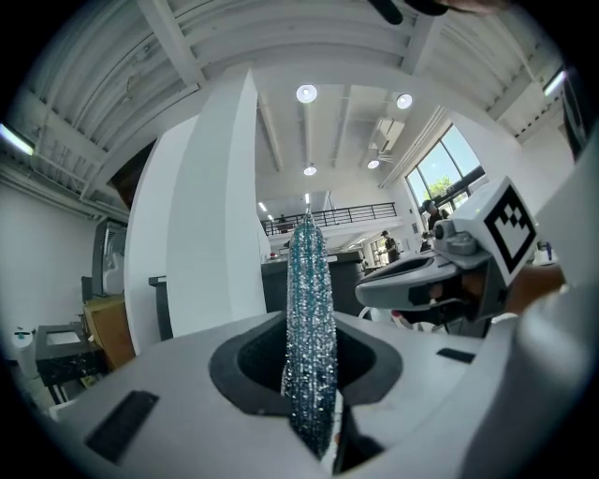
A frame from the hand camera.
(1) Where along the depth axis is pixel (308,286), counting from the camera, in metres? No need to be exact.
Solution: Roughly 0.07 m
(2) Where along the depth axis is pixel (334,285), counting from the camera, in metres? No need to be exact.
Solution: Roughly 0.61 m
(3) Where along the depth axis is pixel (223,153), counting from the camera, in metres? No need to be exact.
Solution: Roughly 0.37 m
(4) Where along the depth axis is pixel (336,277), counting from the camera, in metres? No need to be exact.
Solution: Roughly 0.63 m
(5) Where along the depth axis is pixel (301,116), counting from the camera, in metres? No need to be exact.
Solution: Roughly 4.19 m
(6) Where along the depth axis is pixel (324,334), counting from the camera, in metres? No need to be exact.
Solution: Roughly 0.06 m
